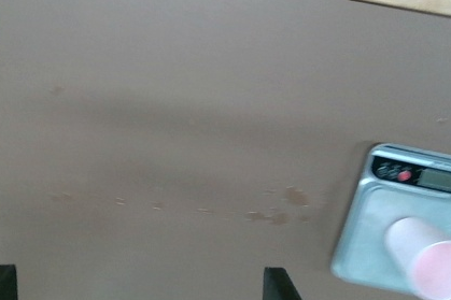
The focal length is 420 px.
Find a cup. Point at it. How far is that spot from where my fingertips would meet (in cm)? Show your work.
Where the fingertips would meet: at (141, 276), depth ≈ 16.4 cm
Cup: at (440, 267), depth ≈ 45.6 cm
Forward = object depth - fingertip depth = 45.6 - 16.4 = 29.2 cm
Right of the fingertips ≈ 31.1 cm
Down from the fingertips ≈ 10.2 cm
Distance = sqrt(forward^2 + right^2 + down^2) = sqrt(29.2^2 + 31.1^2 + 10.2^2) = 43.9 cm
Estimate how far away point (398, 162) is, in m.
0.542
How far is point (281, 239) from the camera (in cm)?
60.1
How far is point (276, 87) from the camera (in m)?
0.549
